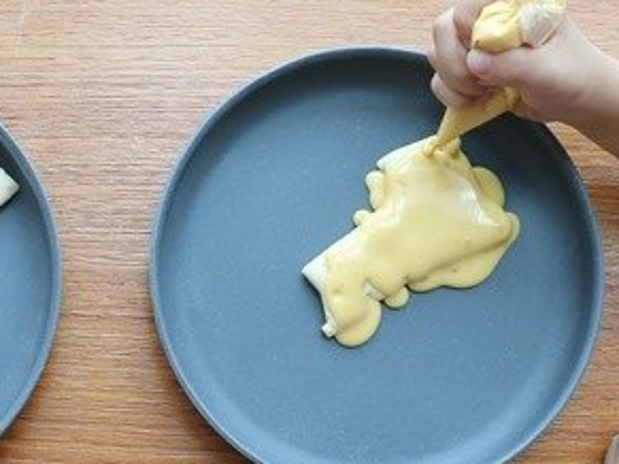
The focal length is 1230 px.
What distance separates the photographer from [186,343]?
797mm

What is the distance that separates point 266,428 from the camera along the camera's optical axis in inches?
31.5

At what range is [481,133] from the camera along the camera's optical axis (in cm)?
87

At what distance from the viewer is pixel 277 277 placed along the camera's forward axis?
2.70 ft

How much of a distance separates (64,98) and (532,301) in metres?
0.34

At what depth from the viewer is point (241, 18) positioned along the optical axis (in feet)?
2.79

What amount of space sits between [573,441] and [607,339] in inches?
2.8

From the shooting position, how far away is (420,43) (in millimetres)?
864

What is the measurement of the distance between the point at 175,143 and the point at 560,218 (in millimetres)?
263

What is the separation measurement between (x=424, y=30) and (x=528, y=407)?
0.26 meters

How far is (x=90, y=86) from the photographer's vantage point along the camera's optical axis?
820mm

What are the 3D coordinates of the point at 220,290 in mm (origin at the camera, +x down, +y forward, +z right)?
(39, 816, -59)

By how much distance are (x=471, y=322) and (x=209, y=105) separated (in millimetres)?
227

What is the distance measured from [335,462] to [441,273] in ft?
0.47

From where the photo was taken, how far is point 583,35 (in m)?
0.88

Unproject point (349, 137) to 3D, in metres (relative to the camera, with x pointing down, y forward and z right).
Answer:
(-0.06, 0.85, 0.03)

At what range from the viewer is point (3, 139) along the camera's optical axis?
0.78 metres

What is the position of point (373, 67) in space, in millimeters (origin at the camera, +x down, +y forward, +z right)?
(-112, 855, 42)
